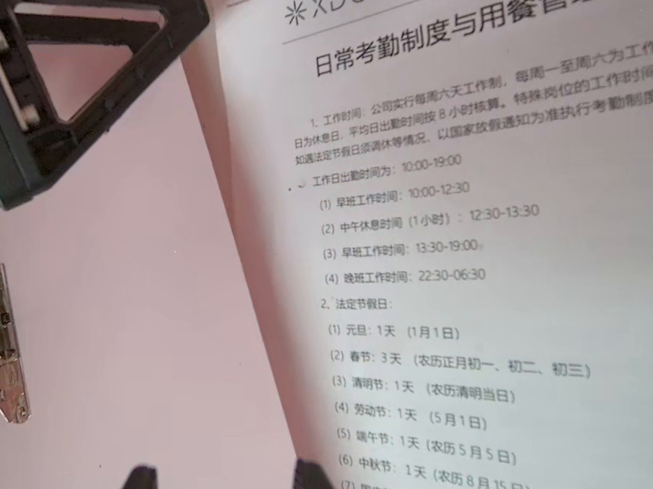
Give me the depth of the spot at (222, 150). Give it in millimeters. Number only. 237
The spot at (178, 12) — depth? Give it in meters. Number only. 0.168
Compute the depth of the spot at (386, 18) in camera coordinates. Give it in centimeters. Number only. 20.4
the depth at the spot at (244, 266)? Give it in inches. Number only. 9.2
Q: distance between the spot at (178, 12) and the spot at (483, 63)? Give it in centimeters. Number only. 11.0
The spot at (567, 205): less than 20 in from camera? Yes
